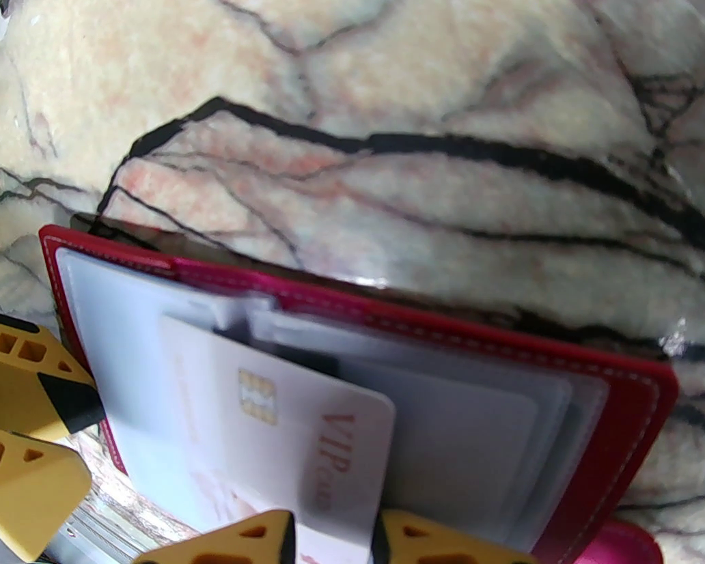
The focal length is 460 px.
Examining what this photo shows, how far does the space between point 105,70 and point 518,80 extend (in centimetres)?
8.9

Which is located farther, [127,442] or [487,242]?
[127,442]

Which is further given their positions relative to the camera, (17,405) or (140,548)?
(140,548)

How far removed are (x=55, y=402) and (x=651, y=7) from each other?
182mm

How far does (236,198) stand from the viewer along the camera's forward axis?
0.085 metres

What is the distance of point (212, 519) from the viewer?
0.121m

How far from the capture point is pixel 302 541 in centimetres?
10.3

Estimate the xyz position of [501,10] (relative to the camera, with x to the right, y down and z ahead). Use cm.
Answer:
(2.2, -3.9, 5.4)

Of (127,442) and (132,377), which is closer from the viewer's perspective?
(132,377)

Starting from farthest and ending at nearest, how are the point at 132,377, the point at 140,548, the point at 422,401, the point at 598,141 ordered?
1. the point at 140,548
2. the point at 132,377
3. the point at 422,401
4. the point at 598,141

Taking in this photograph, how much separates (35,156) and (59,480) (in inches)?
3.76

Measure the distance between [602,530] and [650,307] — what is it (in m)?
0.053

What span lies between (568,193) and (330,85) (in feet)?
0.134

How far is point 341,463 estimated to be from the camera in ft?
0.278

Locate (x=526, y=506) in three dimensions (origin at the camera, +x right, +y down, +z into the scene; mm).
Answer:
(35, 44, 77)

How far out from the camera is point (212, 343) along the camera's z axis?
0.287 ft

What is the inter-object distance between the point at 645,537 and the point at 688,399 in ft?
0.120

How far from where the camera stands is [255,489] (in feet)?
0.333

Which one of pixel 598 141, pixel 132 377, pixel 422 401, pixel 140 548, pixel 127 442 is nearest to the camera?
pixel 598 141

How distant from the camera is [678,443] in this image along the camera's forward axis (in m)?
0.066

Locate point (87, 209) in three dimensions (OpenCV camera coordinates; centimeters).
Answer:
(-7.1, -1.9, 10.6)

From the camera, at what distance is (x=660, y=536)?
2.94 inches

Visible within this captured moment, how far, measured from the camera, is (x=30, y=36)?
0.095 metres
